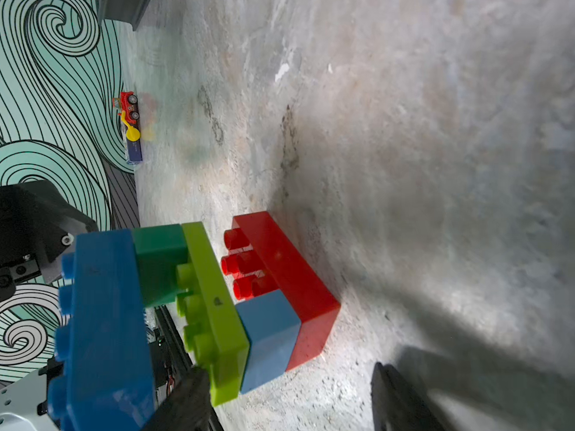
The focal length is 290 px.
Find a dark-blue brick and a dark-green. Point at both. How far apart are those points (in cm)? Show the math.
Dark-blue brick: pixel (105, 340), depth ~ 8.7 cm
Dark-green: pixel (159, 268), depth ~ 12.0 cm
Difference in the image plane ~ 1.4 cm
Depth difference = 12.0 - 8.7 = 3.3 cm
Total distance = sqrt(difference in the image plane**2 + depth difference**2) = sqrt(1.4**2 + 3.3**2) = 3.6 cm
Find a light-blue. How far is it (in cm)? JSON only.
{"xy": [268, 340], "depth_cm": 9.5}
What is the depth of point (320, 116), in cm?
10.0
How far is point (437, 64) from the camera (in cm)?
6.6
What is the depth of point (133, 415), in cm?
8.1
